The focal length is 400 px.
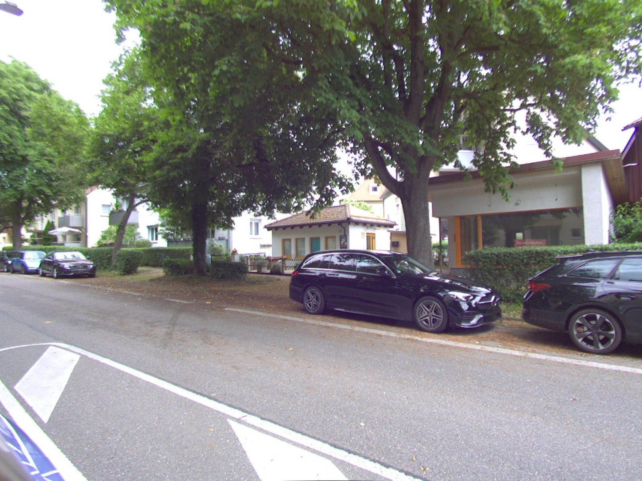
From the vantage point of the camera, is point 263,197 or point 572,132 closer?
point 572,132

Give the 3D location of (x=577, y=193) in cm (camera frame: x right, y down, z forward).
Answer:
(821, -147, 1254)

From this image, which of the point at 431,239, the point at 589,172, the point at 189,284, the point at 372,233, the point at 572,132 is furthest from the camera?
the point at 372,233

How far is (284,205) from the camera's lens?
17186 mm

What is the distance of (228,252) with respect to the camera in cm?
2795

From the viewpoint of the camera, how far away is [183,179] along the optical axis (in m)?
14.4

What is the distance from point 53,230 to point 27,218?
15.3 m

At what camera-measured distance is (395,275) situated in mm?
7391

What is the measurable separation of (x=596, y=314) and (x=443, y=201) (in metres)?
10.4

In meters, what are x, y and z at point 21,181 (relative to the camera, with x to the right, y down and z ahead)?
(-23.61, -4.56, 32.44)

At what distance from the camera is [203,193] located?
15.5 metres

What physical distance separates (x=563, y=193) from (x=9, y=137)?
37.4m

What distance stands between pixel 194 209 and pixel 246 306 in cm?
844

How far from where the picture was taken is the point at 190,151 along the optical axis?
44.3 ft

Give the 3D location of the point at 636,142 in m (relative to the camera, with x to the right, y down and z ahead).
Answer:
(11.46, -3.45, 14.12)

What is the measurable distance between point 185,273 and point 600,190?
636 inches

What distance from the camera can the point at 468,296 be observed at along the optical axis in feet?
22.3

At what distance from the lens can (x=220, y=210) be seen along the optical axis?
1744 centimetres

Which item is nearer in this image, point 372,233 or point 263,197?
point 263,197

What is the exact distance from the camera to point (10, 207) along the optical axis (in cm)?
3758

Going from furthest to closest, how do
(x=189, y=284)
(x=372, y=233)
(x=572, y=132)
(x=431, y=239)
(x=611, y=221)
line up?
(x=372, y=233) > (x=189, y=284) > (x=611, y=221) > (x=431, y=239) > (x=572, y=132)

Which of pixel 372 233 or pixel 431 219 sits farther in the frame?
pixel 372 233

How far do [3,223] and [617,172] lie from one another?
164 feet
